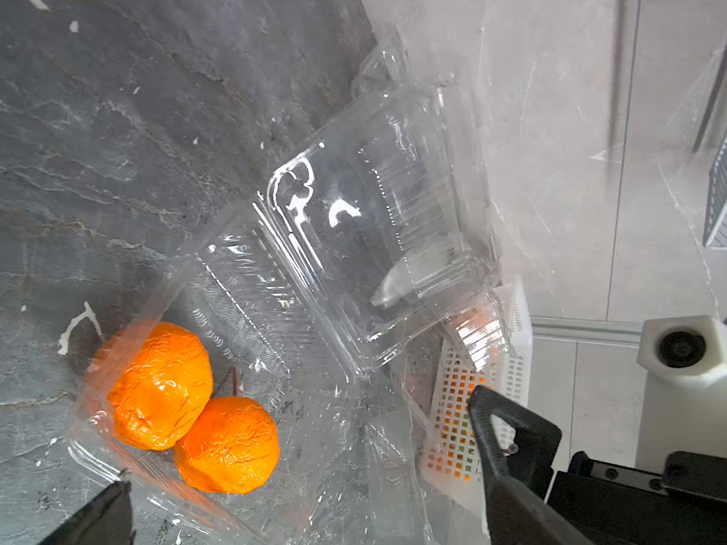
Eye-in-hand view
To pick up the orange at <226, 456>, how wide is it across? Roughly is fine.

Best guess: 0.05 metres.

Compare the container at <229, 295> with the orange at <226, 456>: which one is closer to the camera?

The orange is in front.

